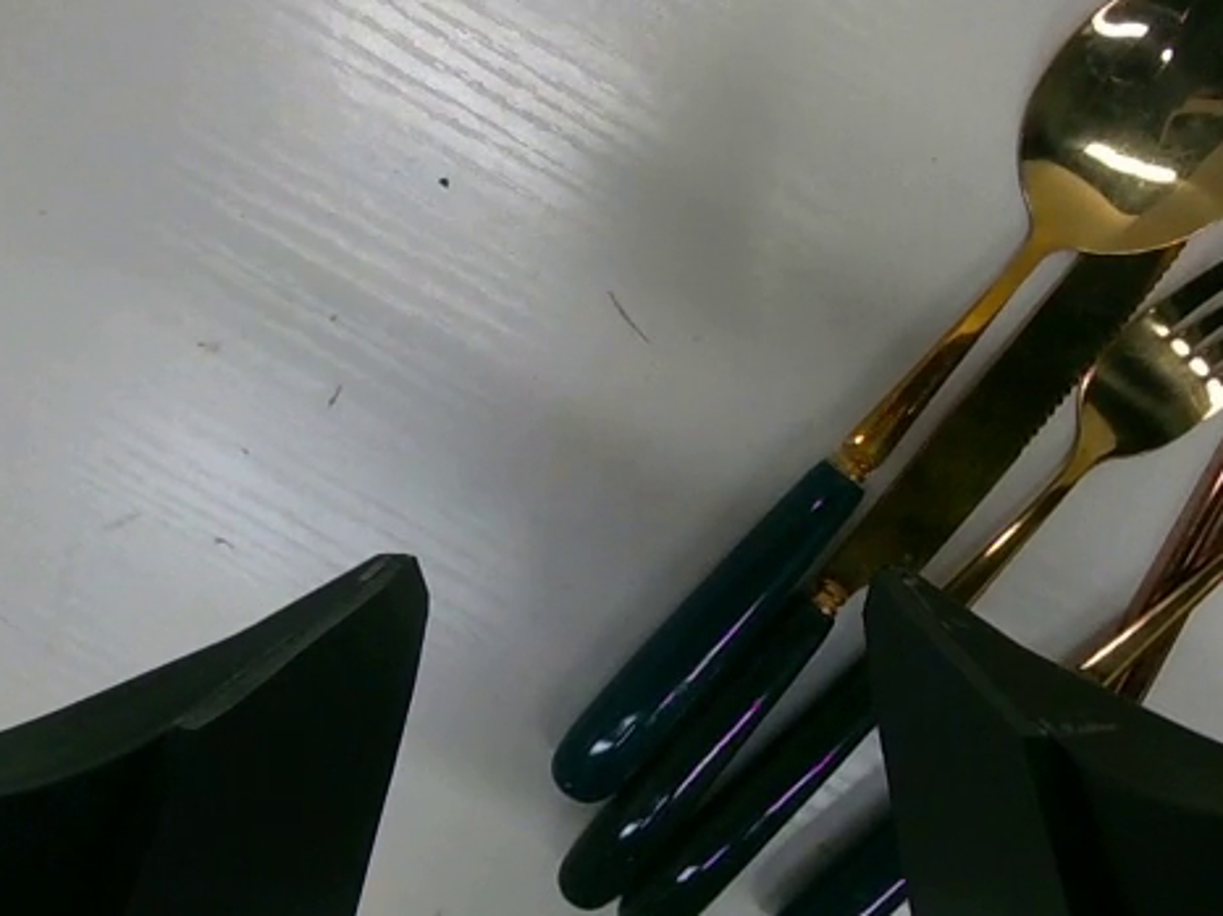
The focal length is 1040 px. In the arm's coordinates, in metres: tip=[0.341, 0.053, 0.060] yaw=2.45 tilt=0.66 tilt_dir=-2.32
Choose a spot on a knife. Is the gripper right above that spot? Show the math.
Knife: at (972, 447)
Going straight down, the gripper lands at: (635, 500)
Gap right in the image ≈ 0.062 m
Gap up in the image ≈ 0.011 m
Image right, in the arm's axes = (cos(yaw), sin(yaw)) = (cos(2.45), sin(2.45)) = (-0.770, 0.638)
Image up, in the arm's axes = (-sin(yaw), cos(yaw)) = (-0.638, -0.770)
Move = gap right · image right + gap up · image up = 0.062 · (-0.770, 0.638) + 0.011 · (-0.638, -0.770) = (-0.055, 0.031) m
New position = tip + move = (0.341, 0.053) + (-0.055, 0.031) = (0.286, 0.084) m
Distance to move = √((-0.055)² + 0.031²) = 0.063 m
Lined up (within 0.02 m)? 0.063 ≥ 0.02, so no
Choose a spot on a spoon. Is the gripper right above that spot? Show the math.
Spoon: at (1163, 111)
Going straight down, the gripper lands at: (635, 500)
Gap right in the image ≈ 0.090 m
Gap up in the image ≈ 0.070 m
Image right, in the arm's axes = (cos(yaw), sin(yaw)) = (cos(2.45), sin(2.45)) = (-0.770, 0.638)
Image up, in the arm's axes = (-sin(yaw), cos(yaw)) = (-0.638, -0.770)
Move = gap right · image right + gap up · image up = 0.090 · (-0.770, 0.638) + 0.070 · (-0.638, -0.770) = (-0.114, 0.004) m
New position = tip + move = (0.341, 0.053) + (-0.114, 0.004) = (0.227, 0.057) m
Distance to move = √((-0.114)² + 0.004²) = 0.114 m
Lined up (within 0.02 m)? 0.114 ≥ 0.02, so no
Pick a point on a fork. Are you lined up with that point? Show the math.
Fork: at (1187, 355)
Going straight down, the gripper lands at: (635, 500)
Gap right in the image ≈ 0.101 m
Gap up in the image ≈ 0.029 m
Image right, in the arm's axes = (cos(yaw), sin(yaw)) = (cos(2.45), sin(2.45)) = (-0.770, 0.638)
Image up, in the arm's axes = (-sin(yaw), cos(yaw)) = (-0.638, -0.770)
Move = gap right · image right + gap up · image up = 0.101 · (-0.770, 0.638) + 0.029 · (-0.638, -0.770) = (-0.096, 0.042) m
New position = tip + move = (0.341, 0.053) + (-0.096, 0.042) = (0.245, 0.095) m
Distance to move = √((-0.096)² + 0.042²) = 0.105 m
Lined up (within 0.02 m)? 0.105 ≥ 0.02, so no
